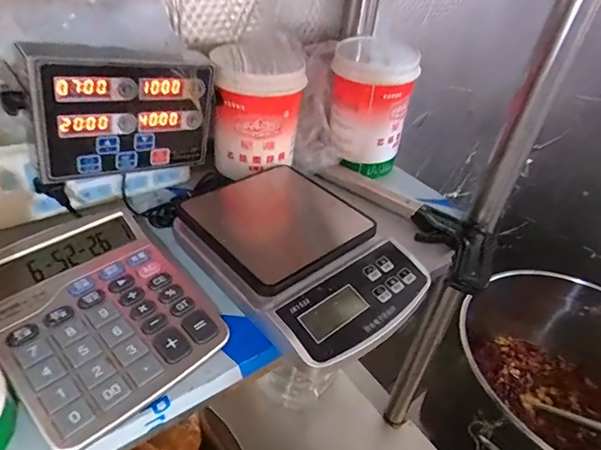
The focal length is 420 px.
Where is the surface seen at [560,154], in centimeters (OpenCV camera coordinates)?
(59.9, -16.2, 96.7)

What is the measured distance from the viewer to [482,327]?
3.710 feet

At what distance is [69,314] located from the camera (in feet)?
1.050

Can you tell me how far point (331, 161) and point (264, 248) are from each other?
0.546 ft

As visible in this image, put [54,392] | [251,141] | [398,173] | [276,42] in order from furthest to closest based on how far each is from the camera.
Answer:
1. [398,173]
2. [276,42]
3. [251,141]
4. [54,392]

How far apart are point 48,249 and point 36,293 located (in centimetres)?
4.2

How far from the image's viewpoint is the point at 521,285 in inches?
38.99

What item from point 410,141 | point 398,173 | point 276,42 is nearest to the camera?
point 276,42

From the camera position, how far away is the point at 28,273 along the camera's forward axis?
33.6cm

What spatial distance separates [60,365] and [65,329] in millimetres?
29

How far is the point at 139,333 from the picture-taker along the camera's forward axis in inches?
12.65

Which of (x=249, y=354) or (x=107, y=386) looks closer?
(x=107, y=386)

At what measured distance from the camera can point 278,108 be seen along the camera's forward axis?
47.0 centimetres

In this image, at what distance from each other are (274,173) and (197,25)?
0.258m

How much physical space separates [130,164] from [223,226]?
21.5 cm

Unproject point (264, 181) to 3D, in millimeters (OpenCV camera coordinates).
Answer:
(-49, -60, 567)

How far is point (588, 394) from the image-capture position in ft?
3.188

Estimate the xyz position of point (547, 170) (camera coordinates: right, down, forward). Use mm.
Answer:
(630, -141, 1072)

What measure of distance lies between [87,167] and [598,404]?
1150mm

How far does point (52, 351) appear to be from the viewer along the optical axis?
298 mm

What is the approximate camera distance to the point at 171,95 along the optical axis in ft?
1.293

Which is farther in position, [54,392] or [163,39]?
[163,39]

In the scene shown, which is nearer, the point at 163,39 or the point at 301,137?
the point at 163,39
